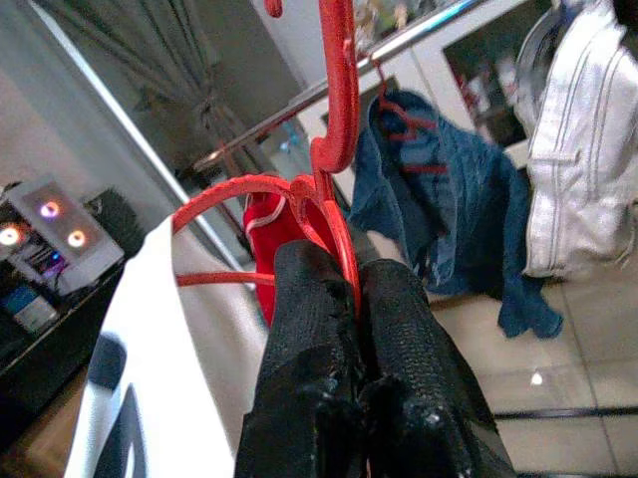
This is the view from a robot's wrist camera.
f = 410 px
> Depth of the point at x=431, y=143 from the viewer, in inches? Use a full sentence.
From where the picture was taken, the point at x=431, y=143 is about 22.5 in away.
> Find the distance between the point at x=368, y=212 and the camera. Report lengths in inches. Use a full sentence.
The estimated depth of the point at x=368, y=212 from the camera is 31.2 in.
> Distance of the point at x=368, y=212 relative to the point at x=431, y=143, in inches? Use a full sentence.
The estimated distance from the point at x=368, y=212 to the point at x=431, y=143 is 9.6 in.
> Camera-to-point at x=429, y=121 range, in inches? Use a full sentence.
The point at x=429, y=121 appears at a camera distance of 21.7 in.
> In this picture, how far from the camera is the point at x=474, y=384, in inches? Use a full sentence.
The picture puts the point at x=474, y=384 at a depth of 2.5 in.
